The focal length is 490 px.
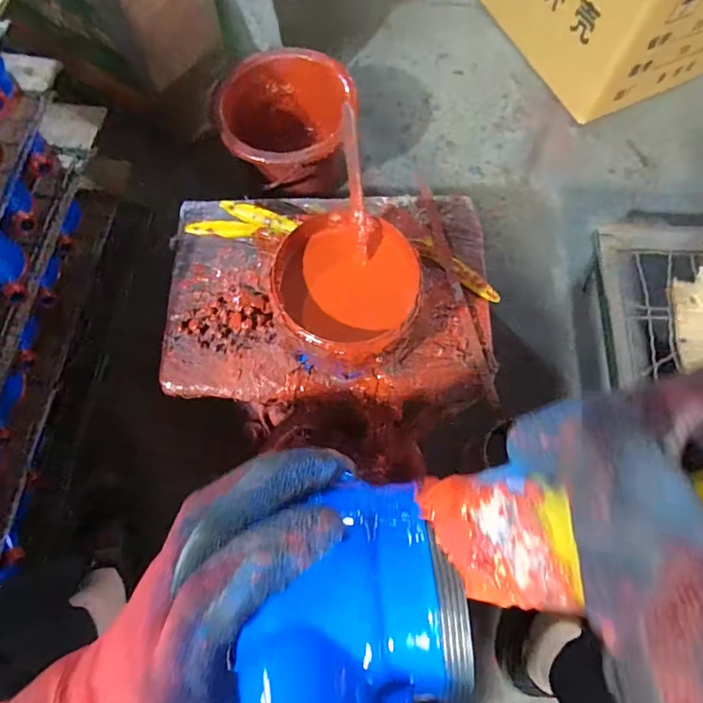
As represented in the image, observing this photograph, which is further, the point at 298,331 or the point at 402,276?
the point at 402,276

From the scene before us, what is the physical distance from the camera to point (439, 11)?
40.22 inches

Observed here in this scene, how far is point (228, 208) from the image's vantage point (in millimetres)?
593

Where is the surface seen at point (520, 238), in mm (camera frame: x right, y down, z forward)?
(280, -186, 814)

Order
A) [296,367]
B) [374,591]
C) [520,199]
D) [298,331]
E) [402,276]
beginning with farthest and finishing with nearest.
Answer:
1. [520,199]
2. [296,367]
3. [402,276]
4. [298,331]
5. [374,591]

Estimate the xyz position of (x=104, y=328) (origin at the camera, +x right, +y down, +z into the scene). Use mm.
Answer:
(-382, -35, 761)

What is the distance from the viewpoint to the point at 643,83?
84.4cm

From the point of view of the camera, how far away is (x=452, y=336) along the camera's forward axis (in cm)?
57.0

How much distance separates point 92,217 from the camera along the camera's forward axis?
0.706 metres

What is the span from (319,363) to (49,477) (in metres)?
0.465

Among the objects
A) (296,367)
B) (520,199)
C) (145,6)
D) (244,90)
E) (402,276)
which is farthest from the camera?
(520,199)

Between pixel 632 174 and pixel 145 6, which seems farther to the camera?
pixel 632 174

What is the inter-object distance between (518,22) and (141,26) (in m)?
0.668

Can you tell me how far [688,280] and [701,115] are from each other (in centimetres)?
43.7

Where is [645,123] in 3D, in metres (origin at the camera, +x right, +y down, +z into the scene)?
(0.530, -0.412, 0.889)

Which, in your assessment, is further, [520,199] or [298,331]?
[520,199]

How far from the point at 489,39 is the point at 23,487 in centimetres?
109.3

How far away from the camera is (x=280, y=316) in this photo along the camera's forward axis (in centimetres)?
44.8

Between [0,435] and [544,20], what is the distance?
1.039m

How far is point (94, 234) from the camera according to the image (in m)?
0.716

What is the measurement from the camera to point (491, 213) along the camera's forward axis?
83.8 centimetres

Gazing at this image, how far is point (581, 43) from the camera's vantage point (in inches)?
31.88

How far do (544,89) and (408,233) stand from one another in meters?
0.537
